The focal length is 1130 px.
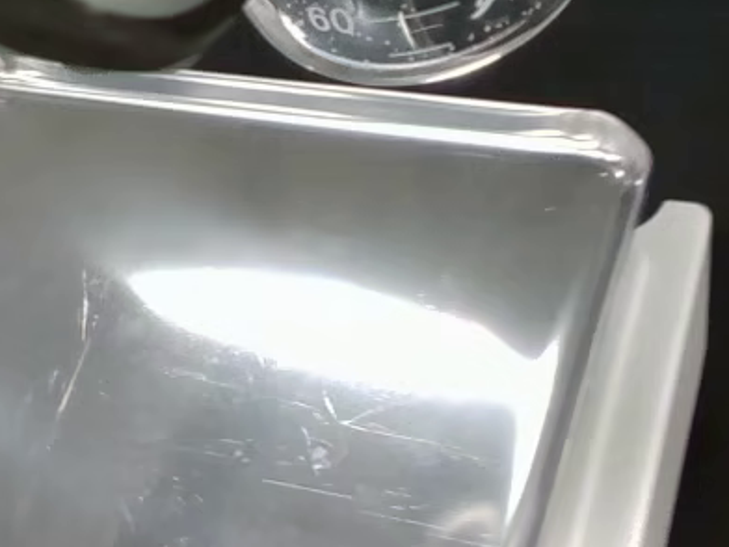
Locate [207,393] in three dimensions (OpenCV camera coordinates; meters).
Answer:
(-0.030, 0.023, 0.218)

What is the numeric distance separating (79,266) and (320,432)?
0.243 ft

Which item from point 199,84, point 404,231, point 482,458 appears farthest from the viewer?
point 199,84

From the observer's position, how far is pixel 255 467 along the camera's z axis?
0.204 meters

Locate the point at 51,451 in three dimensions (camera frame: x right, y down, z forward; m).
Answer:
(-0.059, 0.034, 0.214)

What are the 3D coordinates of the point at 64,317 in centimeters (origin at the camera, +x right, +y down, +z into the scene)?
(-6.3, 0.9, 23.8)

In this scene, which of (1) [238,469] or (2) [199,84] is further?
(2) [199,84]

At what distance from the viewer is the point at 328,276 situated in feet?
0.765

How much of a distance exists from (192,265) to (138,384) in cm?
3.2

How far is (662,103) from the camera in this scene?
35.9cm

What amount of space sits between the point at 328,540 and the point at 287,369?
0.128 ft

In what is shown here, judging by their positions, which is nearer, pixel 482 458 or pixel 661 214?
pixel 482 458

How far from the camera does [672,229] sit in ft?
0.820

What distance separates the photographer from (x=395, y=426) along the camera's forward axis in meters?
0.205

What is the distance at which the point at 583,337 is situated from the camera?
213 millimetres

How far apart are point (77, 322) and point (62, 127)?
0.219ft

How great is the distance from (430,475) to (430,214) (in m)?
0.065

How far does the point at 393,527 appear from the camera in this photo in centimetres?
19.1

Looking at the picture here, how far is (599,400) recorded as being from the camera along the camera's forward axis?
21.9 cm

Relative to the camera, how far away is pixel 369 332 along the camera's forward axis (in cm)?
22.1

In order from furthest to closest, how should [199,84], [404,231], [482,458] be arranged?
[199,84] > [404,231] > [482,458]

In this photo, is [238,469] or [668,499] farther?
[668,499]

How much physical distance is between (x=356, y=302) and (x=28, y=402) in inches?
2.65
